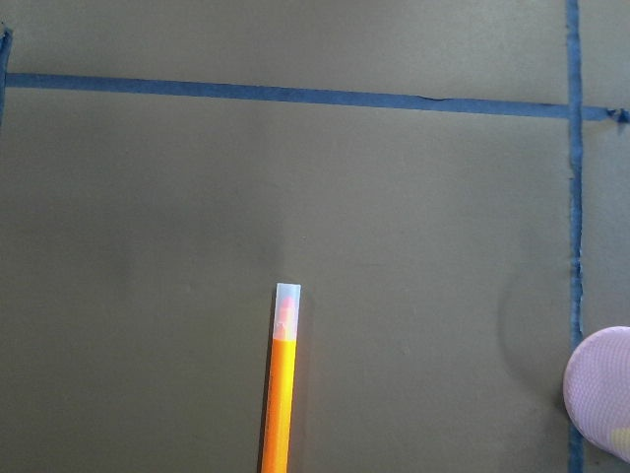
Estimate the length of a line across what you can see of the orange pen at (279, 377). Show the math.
True size ≈ 1.5 cm
Opposite edges: (269, 377), (292, 379)
Apparent size = sqrt((292 - 269)^2 + (379 - 377)^2) = 23 px
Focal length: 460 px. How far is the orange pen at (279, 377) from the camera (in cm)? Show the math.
Depth = focal length * true size / apparent size = 460 * 1.5 / 23 = 30.0 cm
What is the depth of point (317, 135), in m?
0.315
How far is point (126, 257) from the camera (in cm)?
30.4
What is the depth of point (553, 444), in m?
0.299
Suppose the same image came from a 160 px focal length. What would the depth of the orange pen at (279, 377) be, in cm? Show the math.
Depth = focal length * true size / apparent size = 160 * 1.5 / 23 = 10.4 cm
